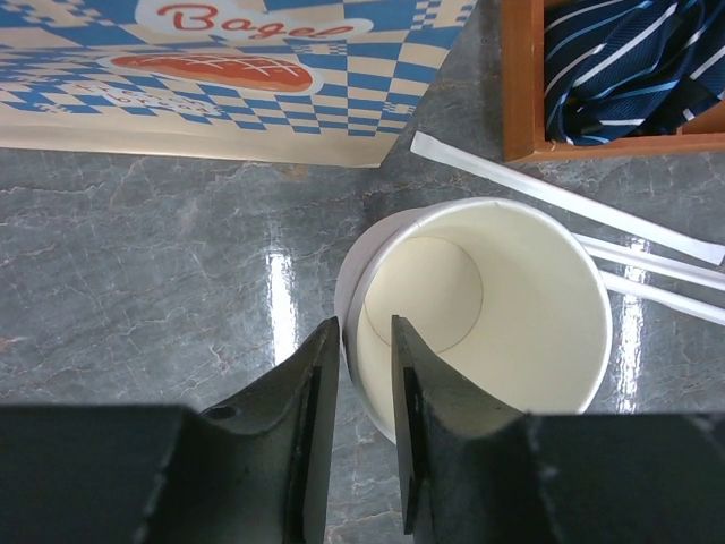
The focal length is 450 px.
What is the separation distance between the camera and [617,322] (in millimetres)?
325

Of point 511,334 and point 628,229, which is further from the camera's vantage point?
point 628,229

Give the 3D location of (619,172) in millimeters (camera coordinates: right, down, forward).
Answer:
(176, -71, 310)

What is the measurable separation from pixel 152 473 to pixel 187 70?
0.395ft

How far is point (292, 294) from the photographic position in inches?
12.19

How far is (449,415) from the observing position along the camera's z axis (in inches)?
2.86

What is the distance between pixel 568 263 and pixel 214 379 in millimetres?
253

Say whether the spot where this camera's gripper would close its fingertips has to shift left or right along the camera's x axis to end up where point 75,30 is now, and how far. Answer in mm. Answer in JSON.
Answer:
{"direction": "left", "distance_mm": 45}

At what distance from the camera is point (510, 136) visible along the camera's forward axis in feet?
0.960

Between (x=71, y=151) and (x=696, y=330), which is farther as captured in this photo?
(x=696, y=330)

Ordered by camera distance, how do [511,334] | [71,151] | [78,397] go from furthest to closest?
1. [78,397]
2. [71,151]
3. [511,334]

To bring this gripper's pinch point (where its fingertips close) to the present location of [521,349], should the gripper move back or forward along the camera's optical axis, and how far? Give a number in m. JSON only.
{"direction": "forward", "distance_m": 0.034}

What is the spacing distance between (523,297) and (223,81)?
0.139 metres

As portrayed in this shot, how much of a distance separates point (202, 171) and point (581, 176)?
0.855 ft

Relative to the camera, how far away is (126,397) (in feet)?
1.028

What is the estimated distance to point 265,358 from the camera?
1.033 feet

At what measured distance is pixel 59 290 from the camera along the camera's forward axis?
0.301 m

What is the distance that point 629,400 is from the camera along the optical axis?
33.4cm

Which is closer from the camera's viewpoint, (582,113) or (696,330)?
(582,113)

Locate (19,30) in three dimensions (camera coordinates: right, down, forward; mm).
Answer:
(-56, -39, 70)

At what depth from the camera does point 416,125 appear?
0.980 ft

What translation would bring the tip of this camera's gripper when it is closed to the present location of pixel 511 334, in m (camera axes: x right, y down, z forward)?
(0.063, 0.008, 0.043)

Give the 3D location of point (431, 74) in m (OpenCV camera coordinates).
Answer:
(0.015, -0.048, 0.107)

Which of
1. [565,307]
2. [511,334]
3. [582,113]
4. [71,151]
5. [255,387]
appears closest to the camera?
[255,387]

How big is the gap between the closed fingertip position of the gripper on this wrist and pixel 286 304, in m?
0.171

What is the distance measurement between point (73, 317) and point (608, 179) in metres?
0.386

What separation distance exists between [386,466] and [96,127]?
28.5 cm
